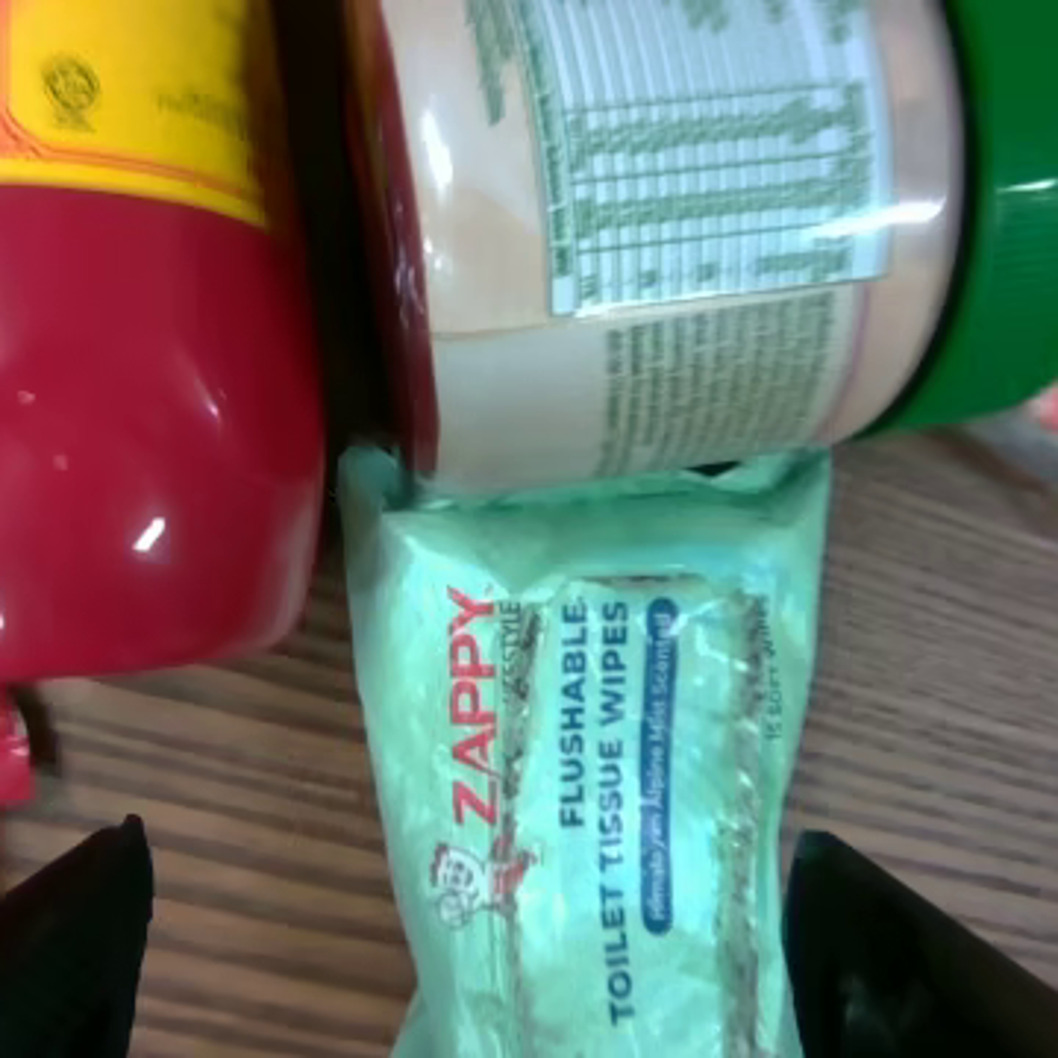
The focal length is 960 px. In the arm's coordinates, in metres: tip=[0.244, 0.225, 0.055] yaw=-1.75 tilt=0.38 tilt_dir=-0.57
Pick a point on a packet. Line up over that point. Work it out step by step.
Packet: pixel (583, 618)
Where the gripper would land: (423, 745)
Error right in the image ≈ 0.021 m
Error up in the image ≈ 0.019 m
Image right, in the arm's axes = (cos(yaw), sin(yaw)) = (cos(-1.75), sin(-1.75)) = (-0.178, -0.984)
Image up, in the arm's axes = (-sin(yaw), cos(yaw)) = (0.984, -0.178)
Move = error right × image right + error up × image up = 0.021 × (-0.178, -0.984) + 0.019 × (0.984, -0.178) = (0.015, -0.024) m
New position = tip + move = (0.244, 0.225) + (0.015, -0.024) = (0.259, 0.201) m
Distance to move = √(0.015² + (-0.024)²) = 0.028 m
Lined up before the move (within 0.02 m)? 0.028 ≥ 0.02, so no
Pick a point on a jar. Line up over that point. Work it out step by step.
Jar: pixel (759, 216)
Where the gripper would land: (423, 745)
Error right in the image ≈ 0.030 m
Error up in the image ≈ 0.065 m
Image right, in the arm's axes = (cos(yaw), sin(yaw)) = (cos(-1.75), sin(-1.75)) = (-0.178, -0.984)
Image up, in the arm's axes = (-sin(yaw), cos(yaw)) = (0.984, -0.178)
Move = error right × image right + error up × image up = 0.030 × (-0.178, -0.984) + 0.065 × (0.984, -0.178) = (0.059, -0.041) m
New position = tip + move = (0.244, 0.225) + (0.059, -0.041) = (0.303, 0.184) m
Distance to move = √(0.059² + (-0.041)²) = 0.072 m
Lined up before the move (within 0.02 m)? 0.072 ≥ 0.02, so no
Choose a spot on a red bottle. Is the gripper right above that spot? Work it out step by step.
Red bottle: pixel (54, 445)
Where the gripper would land: (423, 745)
Error right in the image ≈ -0.041 m
Error up in the image ≈ 0.042 m
Image right, in the arm's axes = (cos(yaw), sin(yaw)) = (cos(-1.75), sin(-1.75)) = (-0.178, -0.984)
Image up, in the arm's axes = (-sin(yaw), cos(yaw)) = (0.984, -0.178)
Move = error right × image right + error up × image up = -0.041 × (-0.178, -0.984) + 0.042 × (0.984, -0.178) = (0.049, 0.033) m
New position = tip + move = (0.244, 0.225) + (0.049, 0.033) = (0.293, 0.258) m
Distance to move = √(0.049² + 0.033²) = 0.059 m
Lined up (within 0.02 m)? 0.059 ≥ 0.02, so no
